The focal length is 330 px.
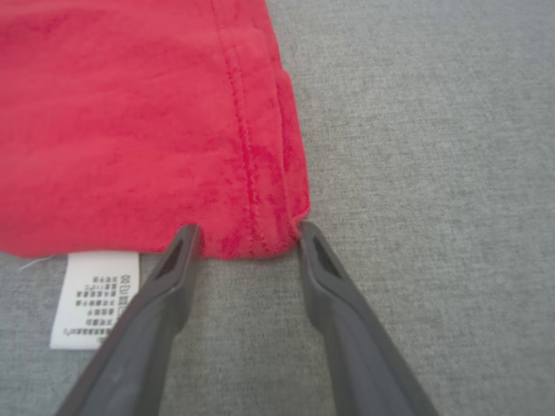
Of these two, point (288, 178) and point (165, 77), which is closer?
point (288, 178)

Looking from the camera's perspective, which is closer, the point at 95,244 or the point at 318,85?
the point at 95,244

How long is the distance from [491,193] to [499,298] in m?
0.036

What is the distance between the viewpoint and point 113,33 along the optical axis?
0.151m

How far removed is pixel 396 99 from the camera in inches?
5.36

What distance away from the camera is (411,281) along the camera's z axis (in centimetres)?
10.3

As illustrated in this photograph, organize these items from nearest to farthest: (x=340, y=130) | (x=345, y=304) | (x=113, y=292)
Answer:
(x=345, y=304)
(x=113, y=292)
(x=340, y=130)

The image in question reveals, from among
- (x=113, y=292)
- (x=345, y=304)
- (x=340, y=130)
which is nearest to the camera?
(x=345, y=304)

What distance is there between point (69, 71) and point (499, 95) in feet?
0.605

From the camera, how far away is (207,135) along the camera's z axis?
0.126 meters

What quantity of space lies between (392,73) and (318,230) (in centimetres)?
8.4

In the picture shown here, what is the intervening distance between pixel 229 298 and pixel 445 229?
0.242 ft

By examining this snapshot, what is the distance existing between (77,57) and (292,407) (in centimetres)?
17.0

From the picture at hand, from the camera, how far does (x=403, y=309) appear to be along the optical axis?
0.100 meters

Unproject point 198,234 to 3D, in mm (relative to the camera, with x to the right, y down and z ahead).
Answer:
(-26, 9, 107)

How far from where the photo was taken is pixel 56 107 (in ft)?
0.442

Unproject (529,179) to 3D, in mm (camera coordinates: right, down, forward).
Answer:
(88, -10, 117)

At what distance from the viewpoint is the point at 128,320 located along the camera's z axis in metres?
0.072

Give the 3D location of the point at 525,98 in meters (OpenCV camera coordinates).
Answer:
(0.099, -0.044, 0.135)

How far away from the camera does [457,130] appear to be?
0.418ft

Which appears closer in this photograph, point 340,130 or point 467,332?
point 467,332

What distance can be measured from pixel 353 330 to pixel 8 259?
0.120m

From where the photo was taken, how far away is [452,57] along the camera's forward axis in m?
0.149
